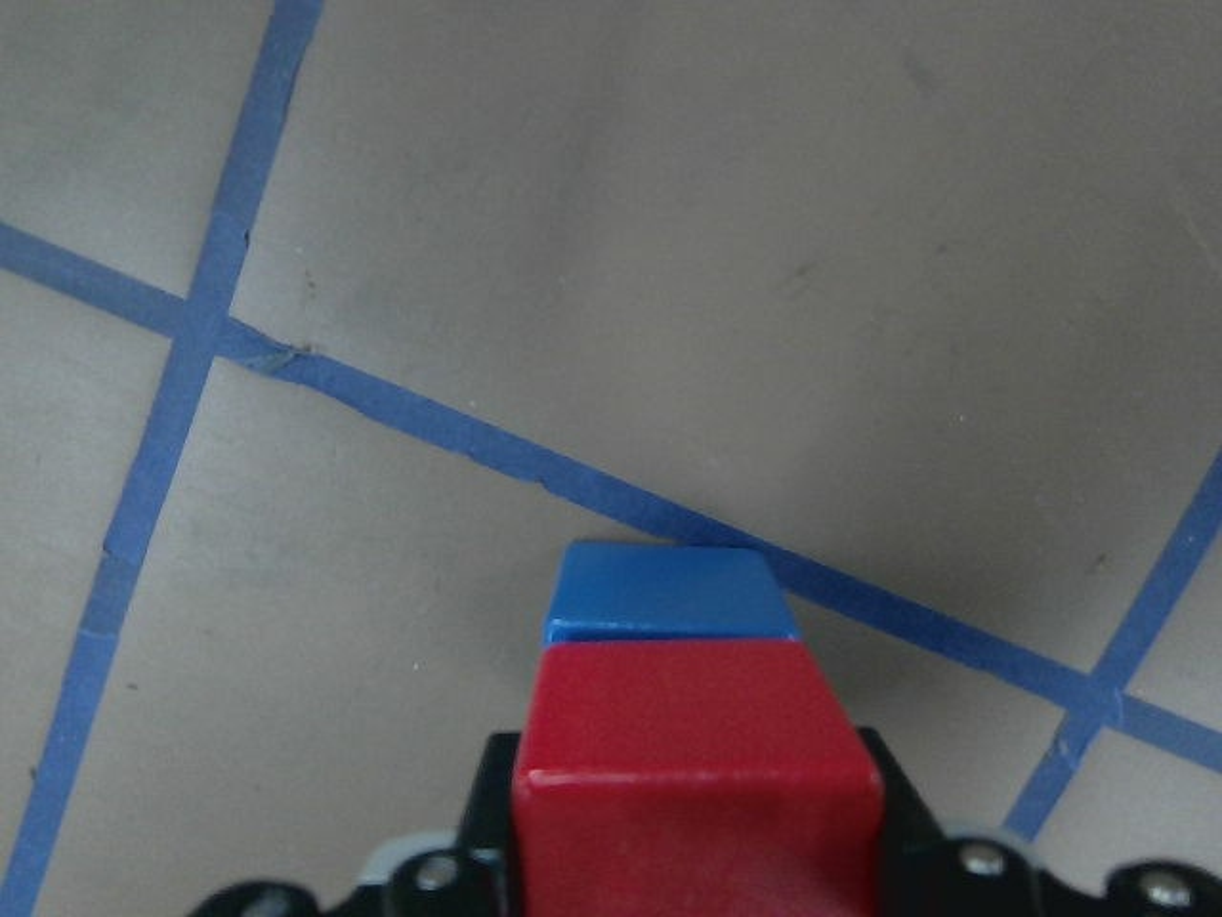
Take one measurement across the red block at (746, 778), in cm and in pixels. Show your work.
Real size ≈ 5.1 cm
Edges: (514, 778), (879, 778)
Size in the image = 879 - 514 = 365 px
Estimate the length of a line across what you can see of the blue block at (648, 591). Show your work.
Real size ≈ 4.7 cm
Edges: (555, 594), (780, 589)
Size in the image = √((780 - 555)² + (594 - 589)²) = 225 px
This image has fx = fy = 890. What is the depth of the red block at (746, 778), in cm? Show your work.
Distance = focal length · real size / size in the image = 890 · 5.1 / 365 = 12.4 cm
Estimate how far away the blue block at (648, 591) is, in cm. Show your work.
Distance = focal length · real size / size in the image = 890 · 4.7 / 225 = 18.6 cm
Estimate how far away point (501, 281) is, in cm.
20.2
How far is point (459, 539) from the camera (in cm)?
21.5
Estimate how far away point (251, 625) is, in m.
0.221
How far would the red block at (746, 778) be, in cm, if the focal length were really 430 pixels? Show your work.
Distance = focal length · real size / size in the image = 430 · 5.1 / 365 = 6.0 cm
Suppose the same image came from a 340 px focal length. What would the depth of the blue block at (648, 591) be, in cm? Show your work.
Distance = focal length · real size / size in the image = 340 · 4.7 / 225 = 7.1 cm
